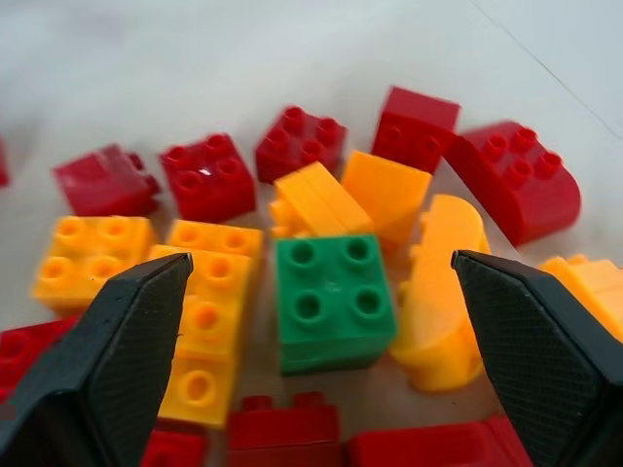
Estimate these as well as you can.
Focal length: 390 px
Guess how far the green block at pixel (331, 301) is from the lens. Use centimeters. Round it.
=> 10 cm.
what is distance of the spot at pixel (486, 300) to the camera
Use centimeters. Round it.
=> 9 cm.
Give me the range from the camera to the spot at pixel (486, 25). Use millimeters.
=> 253 mm.
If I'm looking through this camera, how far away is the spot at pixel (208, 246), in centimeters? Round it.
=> 13 cm.
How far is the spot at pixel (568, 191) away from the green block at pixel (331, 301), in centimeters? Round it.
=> 11 cm.
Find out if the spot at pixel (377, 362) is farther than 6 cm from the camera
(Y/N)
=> Y.
